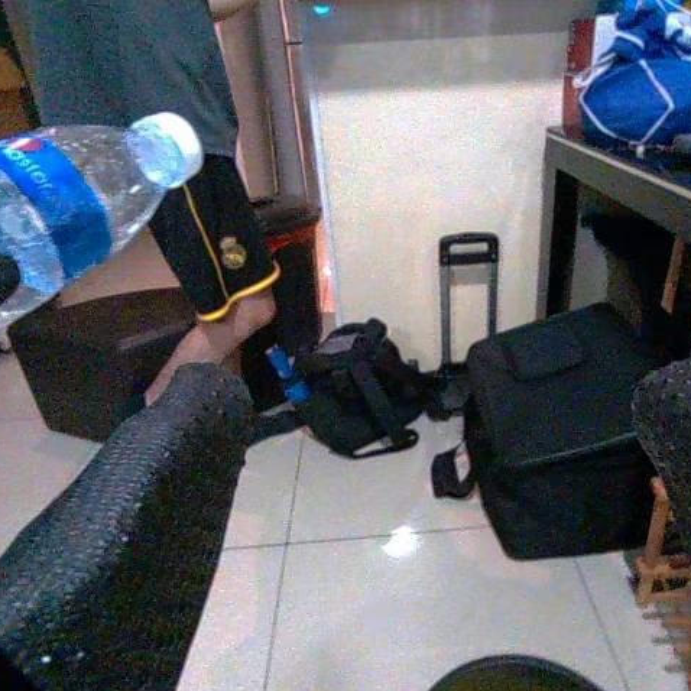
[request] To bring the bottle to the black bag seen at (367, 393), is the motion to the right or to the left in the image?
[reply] Right.
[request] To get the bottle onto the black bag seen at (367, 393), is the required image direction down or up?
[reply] Down.
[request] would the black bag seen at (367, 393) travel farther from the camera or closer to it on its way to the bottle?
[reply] Closer.
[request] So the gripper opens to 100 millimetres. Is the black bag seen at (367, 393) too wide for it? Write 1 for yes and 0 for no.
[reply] 1
